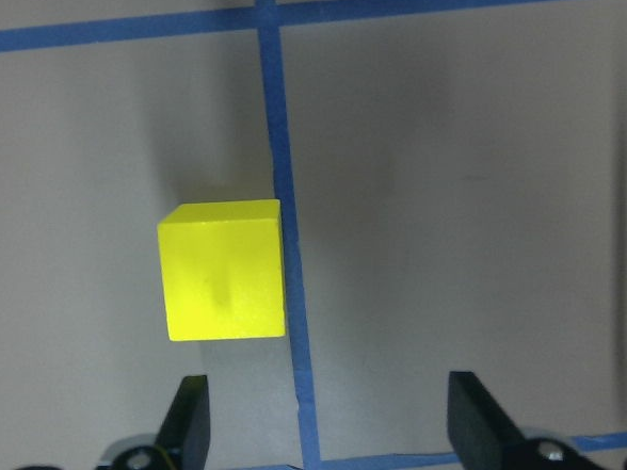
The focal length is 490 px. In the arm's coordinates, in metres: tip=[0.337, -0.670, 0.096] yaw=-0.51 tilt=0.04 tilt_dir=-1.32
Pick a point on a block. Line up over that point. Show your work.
Block: pixel (220, 246)
Going straight down, the gripper lands at: (309, 299)
Error right in the image ≈ -0.039 m
Error up in the image ≈ 0.040 m
Image right, in the arm's axes = (cos(yaw), sin(yaw)) = (cos(-0.51), sin(-0.51)) = (0.873, -0.488)
Image up, in the arm's axes = (-sin(yaw), cos(yaw)) = (0.488, 0.873)
Move = error right × image right + error up × image up = -0.039 × (0.873, -0.488) + 0.040 × (0.488, 0.873) = (-0.015, 0.054) m
Target = tip + move = (0.337, -0.670) + (-0.015, 0.054) = (0.322, -0.616) m
Distance to move = √((-0.015)² + 0.054²) = 0.056 m
Lined up to begin with (within 0.02 m)? 0.056 ≥ 0.02, so no
